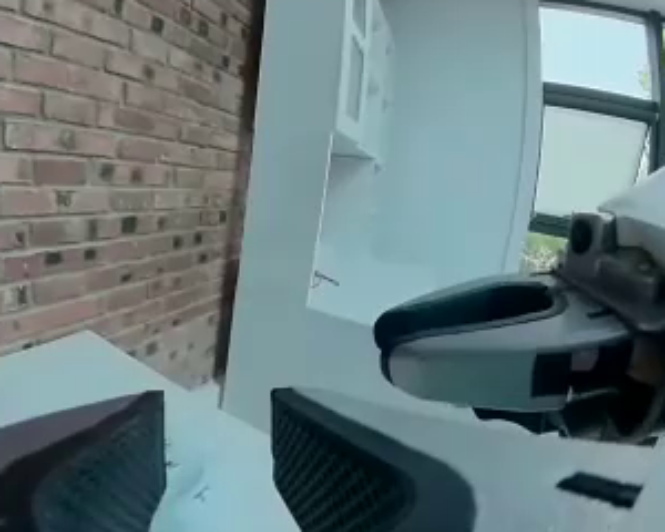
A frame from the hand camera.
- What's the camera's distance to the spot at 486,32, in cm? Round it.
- Roughly 180cm
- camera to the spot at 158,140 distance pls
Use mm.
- Roughly 668mm
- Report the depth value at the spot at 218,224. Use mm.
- Roughly 985mm
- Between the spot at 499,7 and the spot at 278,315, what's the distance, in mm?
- Roughly 2220mm
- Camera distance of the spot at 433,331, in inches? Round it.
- Roughly 6in
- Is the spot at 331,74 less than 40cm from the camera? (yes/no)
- No
